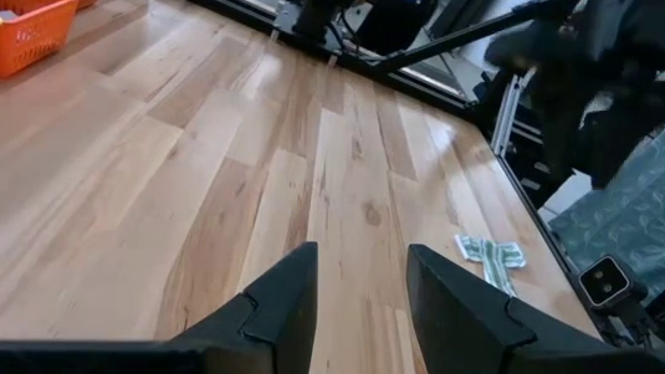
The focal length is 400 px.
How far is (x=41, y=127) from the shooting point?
31.0cm

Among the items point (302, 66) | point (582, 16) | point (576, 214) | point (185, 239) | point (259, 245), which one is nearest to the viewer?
point (185, 239)

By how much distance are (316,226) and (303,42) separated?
0.446 m

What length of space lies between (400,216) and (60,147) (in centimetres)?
30.8

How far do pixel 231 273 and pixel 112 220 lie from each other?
88 millimetres

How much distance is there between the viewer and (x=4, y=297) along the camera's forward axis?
0.204 meters

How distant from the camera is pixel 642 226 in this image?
7.169ft

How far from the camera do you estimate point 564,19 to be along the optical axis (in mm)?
670

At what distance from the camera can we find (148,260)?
0.257m

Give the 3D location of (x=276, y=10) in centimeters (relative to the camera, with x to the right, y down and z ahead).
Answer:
(-10.5, -32.9, 75.7)

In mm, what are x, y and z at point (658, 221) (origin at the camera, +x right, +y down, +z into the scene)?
(1723, 185, 2122)

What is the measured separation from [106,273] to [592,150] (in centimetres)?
38.1

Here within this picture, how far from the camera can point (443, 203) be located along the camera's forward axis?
483mm

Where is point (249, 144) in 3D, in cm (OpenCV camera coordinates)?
(-8.5, -4.3, 41.0)

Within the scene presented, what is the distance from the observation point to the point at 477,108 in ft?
2.546

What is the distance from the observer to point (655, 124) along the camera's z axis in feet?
1.045

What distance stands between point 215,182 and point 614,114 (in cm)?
33.9

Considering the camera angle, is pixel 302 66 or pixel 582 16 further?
pixel 302 66

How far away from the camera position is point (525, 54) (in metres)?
0.305

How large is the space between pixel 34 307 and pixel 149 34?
411 millimetres

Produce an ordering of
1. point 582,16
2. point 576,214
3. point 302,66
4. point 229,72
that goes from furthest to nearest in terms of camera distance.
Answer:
point 576,214
point 302,66
point 229,72
point 582,16

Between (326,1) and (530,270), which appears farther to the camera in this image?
(326,1)

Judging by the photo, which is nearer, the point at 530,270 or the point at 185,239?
the point at 185,239
